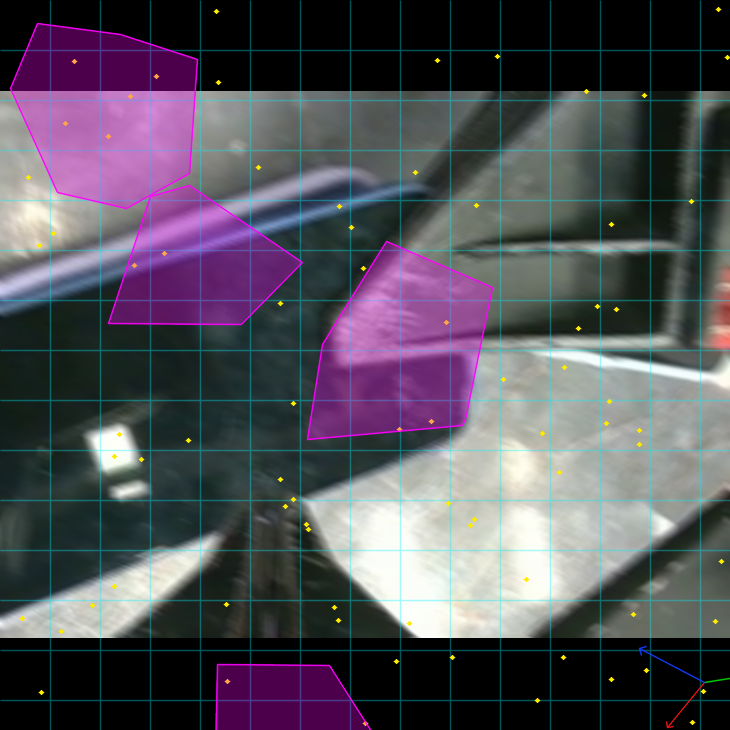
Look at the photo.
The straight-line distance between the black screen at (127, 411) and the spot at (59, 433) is 0.6 in.
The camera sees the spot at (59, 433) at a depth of 6.9 in.
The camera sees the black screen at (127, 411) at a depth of 7.2 in.
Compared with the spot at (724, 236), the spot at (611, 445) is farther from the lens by 6.5 in.
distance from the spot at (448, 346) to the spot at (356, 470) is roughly 1.7 in
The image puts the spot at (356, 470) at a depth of 8.5 in.
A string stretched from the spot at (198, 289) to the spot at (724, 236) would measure 4.5 in.
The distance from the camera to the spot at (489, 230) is 7.4 in.
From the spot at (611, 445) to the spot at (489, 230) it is 7.2 in.
